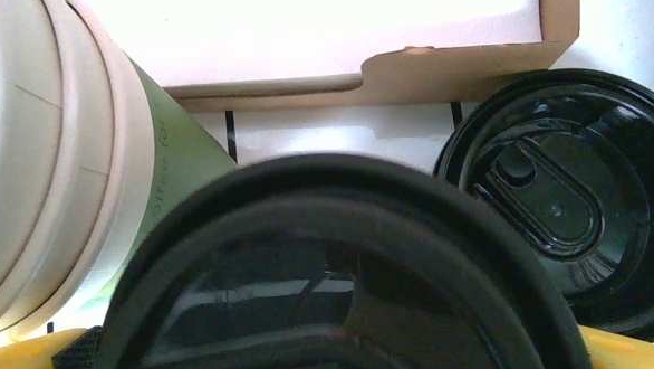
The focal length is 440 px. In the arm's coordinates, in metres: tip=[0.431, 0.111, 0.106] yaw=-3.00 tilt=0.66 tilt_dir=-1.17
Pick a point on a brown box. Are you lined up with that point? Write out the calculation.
Brown box: at (464, 76)
Where the gripper would land if it went straight down: (316, 349)
Error right in the picture: about 0.045 m
Error up in the picture: about 0.084 m
Picture right, in the arm's axes = (cos(yaw), sin(yaw)) = (cos(-3.00), sin(-3.00)) = (-0.990, -0.141)
Picture up, in the arm's axes = (-sin(yaw), cos(yaw)) = (0.141, -0.990)
Move = error right * picture right + error up * picture up = 0.045 * (-0.990, -0.141) + 0.084 * (0.141, -0.990) = (-0.033, -0.090) m
Target = tip + move = (0.431, 0.111) + (-0.033, -0.090) = (0.398, 0.021) m
Distance to move = sqrt((-0.033)^2 + (-0.090)^2) = 0.096 m
Lined up (within 0.02 m)? 0.096 >= 0.02, so no
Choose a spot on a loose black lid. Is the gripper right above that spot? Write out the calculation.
Loose black lid: at (558, 199)
Where the gripper would land if it went straight down: (316, 349)
Error right in the picture: about 0.075 m
Error up in the picture: about 0.039 m
Picture right, in the arm's axes = (cos(yaw), sin(yaw)) = (cos(-3.00), sin(-3.00)) = (-0.990, -0.141)
Picture up, in the arm's axes = (-sin(yaw), cos(yaw)) = (0.141, -0.990)
Move = error right * picture right + error up * picture up = 0.075 * (-0.990, -0.141) + 0.039 * (0.141, -0.990) = (-0.069, -0.049) m
Target = tip + move = (0.431, 0.111) + (-0.069, -0.049) = (0.362, 0.062) m
Distance to move = sqrt((-0.069)^2 + (-0.049)^2) = 0.085 m
Lined up (within 0.02 m)? 0.085 >= 0.02, so no
